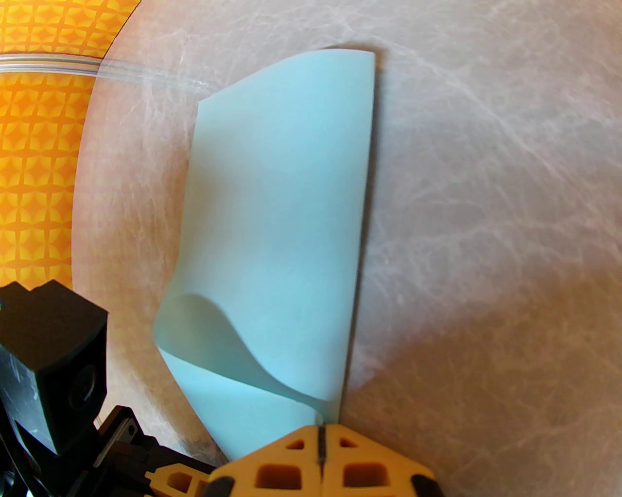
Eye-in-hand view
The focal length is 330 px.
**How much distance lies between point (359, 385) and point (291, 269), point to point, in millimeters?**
38 mm

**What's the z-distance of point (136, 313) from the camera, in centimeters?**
20.0 cm

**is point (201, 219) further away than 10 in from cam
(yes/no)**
no

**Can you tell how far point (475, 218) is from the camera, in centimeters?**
6.3 cm

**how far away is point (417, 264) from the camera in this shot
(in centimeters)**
7.3 cm

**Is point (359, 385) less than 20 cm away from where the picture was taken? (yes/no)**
yes

